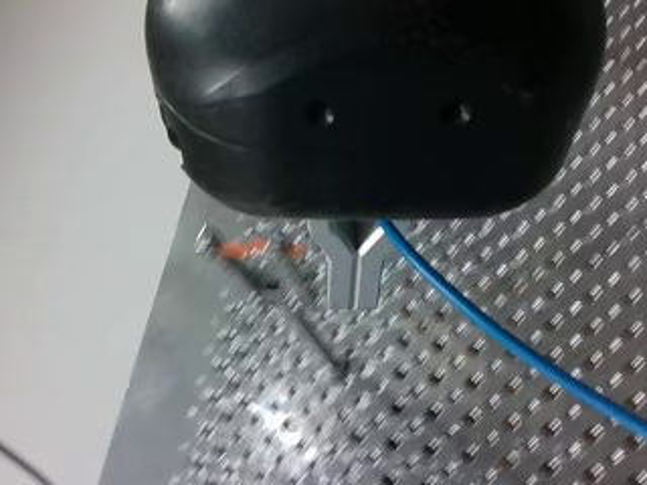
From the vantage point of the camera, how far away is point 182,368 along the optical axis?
0.388 metres

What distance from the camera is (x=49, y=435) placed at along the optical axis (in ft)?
3.743

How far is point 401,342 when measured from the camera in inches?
14.32

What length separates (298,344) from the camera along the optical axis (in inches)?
14.90

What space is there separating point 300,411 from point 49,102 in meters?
1.471

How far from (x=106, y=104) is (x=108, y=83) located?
0.214ft

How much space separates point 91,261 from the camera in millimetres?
1309

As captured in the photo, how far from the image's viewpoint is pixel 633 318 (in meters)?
0.341

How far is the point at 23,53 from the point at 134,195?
2.154 feet

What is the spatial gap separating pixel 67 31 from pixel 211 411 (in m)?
1.609

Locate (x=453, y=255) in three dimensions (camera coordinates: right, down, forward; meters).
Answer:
(0.081, 0.008, 0.384)

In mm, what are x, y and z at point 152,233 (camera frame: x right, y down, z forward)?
(-367, -20, 1310)

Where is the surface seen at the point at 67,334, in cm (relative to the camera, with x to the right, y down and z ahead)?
(-51.9, 18.7, 123.2)

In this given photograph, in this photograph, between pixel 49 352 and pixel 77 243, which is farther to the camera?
pixel 77 243

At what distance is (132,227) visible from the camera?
1328mm

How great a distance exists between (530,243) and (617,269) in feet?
0.160

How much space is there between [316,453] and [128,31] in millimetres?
1536

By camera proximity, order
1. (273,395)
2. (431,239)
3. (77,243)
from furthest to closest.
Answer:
(77,243) → (431,239) → (273,395)

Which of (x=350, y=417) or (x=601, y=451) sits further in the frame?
(x=350, y=417)

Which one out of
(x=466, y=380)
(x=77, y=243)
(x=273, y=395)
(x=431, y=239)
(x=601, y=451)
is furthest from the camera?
(x=77, y=243)

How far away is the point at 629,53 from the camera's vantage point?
42.4 cm

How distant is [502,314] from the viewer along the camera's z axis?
0.358 meters
